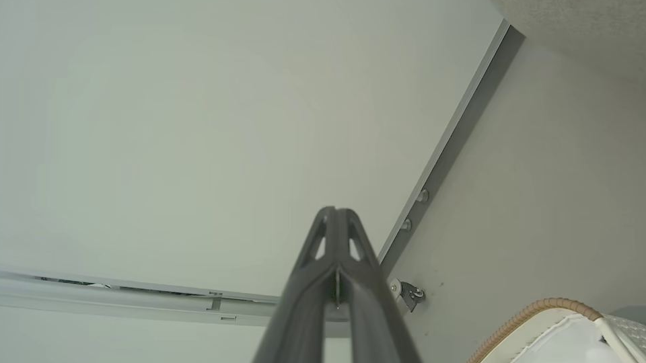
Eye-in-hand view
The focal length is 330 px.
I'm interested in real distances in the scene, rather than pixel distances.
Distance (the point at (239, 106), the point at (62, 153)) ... 36.2 centimetres.
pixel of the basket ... (521, 319)
